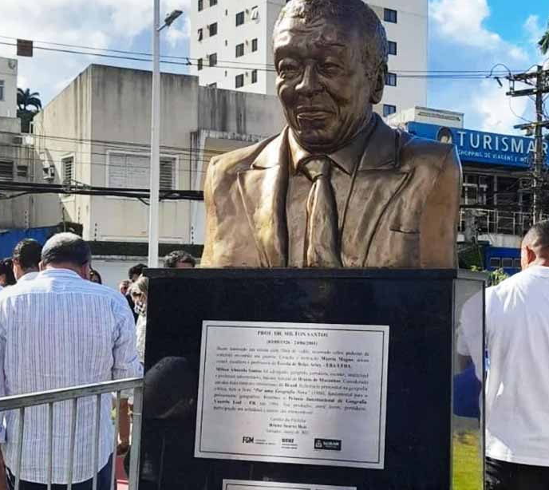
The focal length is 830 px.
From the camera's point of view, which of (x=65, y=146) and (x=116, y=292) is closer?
(x=116, y=292)

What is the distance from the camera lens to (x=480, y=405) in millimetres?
2421

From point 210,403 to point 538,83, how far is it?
21179mm

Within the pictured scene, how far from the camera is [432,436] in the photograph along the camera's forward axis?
2.30 m

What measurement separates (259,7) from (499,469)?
39.6m

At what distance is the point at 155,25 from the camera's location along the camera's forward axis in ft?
46.2

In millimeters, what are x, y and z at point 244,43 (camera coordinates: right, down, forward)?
(-1528, -10390, 42986)

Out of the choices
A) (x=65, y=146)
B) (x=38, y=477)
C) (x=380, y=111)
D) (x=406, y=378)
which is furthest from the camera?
(x=380, y=111)

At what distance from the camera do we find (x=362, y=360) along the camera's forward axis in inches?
93.8

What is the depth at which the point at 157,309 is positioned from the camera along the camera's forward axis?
2.59 m

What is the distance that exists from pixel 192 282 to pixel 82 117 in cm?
1834

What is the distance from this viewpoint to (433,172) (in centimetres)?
257

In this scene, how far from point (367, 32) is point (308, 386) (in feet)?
3.63

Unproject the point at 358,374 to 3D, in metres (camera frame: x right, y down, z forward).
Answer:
(0.24, 0.38, 2.38)

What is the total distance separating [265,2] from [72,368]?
127 feet

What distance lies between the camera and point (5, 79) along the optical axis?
112 feet

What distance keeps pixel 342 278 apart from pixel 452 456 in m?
0.59

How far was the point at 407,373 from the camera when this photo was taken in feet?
7.68

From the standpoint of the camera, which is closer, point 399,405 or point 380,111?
point 399,405

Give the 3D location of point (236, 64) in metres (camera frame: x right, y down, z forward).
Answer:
(-1.96, -9.44, 43.52)

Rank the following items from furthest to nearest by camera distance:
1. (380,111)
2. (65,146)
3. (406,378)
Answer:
(380,111), (65,146), (406,378)

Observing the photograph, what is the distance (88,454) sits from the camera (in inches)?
142
